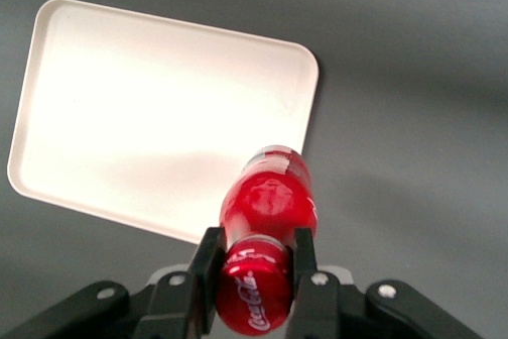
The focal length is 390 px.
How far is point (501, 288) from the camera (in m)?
0.454
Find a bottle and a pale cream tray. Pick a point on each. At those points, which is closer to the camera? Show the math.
Bottle: at (269, 201), depth ≈ 16.6 cm
Pale cream tray: at (146, 110), depth ≈ 50.3 cm
Comparison: 16.6 < 50.3
Closer to the camera: bottle
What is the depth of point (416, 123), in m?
0.464
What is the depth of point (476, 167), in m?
0.456
